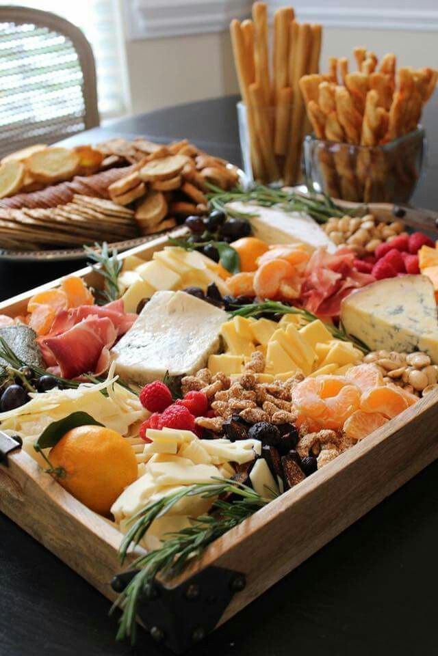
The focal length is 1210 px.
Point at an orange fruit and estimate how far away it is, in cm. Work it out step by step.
Pixel: (94, 465)
Opposite edges: (68, 431), (118, 496)
Size in the image = sqrt((118 - 68)^2 + (496 - 431)^2) = 82 px
Real size ≈ 6.0 cm
Distance from the camera = focal length * real size / size in the image = 1210 * 6.0 / 82 = 88.5 cm
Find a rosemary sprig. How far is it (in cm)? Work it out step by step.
Pixel: (178, 540)
Opposite edges: (111, 608), (240, 484)
Size in the image = sqrt((240 - 111)^2 + (608 - 484)^2) = 179 px
Real size ≈ 12.1 cm
Distance from the camera = focal length * real size / size in the image = 1210 * 12.1 / 179 = 81.8 cm
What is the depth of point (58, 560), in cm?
89.1
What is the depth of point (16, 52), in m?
1.874
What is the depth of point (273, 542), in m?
0.839
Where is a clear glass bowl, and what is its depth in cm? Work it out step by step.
Pixel: (365, 168)
Opposite edges: (305, 169), (421, 167)
Size in the image = sqrt((421 - 305)^2 + (169 - 167)^2) = 116 px
Real size ≈ 12.6 cm
Distance from the camera = focal length * real size / size in the image = 1210 * 12.6 / 116 = 131.4 cm
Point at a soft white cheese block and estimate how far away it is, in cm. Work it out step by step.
Pixel: (169, 337)
Opposite edges: (116, 369), (218, 309)
Size in the image = sqrt((218 - 116)^2 + (369 - 309)^2) = 118 px
Real size ≈ 10.4 cm
Distance from the camera = focal length * real size / size in the image = 1210 * 10.4 / 118 = 106.6 cm
